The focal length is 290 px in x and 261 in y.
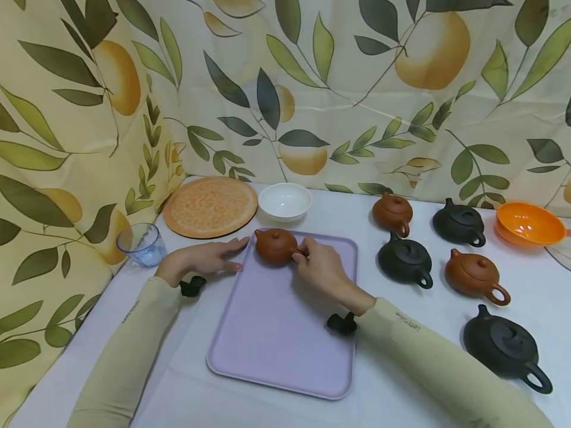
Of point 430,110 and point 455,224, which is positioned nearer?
point 430,110

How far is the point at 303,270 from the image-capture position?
17.93 inches

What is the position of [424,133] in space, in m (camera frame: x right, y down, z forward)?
(0.250, -0.162, 0.517)

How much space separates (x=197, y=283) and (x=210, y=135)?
0.350m

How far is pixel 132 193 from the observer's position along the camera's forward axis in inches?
20.49

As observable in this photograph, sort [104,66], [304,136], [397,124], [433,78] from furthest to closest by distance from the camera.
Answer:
[304,136] → [397,124] → [433,78] → [104,66]

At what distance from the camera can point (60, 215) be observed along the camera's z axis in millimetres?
400

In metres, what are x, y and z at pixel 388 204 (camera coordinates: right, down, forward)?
(0.209, -0.022, 0.580)

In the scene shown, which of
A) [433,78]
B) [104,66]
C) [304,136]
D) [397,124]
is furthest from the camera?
[304,136]

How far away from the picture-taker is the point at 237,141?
2.049ft

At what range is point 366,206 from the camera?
25.62 inches

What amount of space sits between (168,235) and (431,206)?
0.586 m

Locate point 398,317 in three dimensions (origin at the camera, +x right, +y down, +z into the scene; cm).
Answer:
(14.5, 14.8, 36.8)

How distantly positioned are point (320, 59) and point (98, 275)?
538 mm

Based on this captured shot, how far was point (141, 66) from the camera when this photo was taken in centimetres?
50.3

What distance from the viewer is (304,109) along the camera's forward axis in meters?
0.529

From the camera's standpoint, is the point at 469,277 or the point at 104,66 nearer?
the point at 104,66

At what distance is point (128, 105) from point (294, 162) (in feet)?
1.079

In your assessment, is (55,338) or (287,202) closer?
(55,338)

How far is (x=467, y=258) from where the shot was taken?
0.478 metres

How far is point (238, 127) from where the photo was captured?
23.30 inches

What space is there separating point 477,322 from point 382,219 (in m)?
0.249

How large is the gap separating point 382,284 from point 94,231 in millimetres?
495
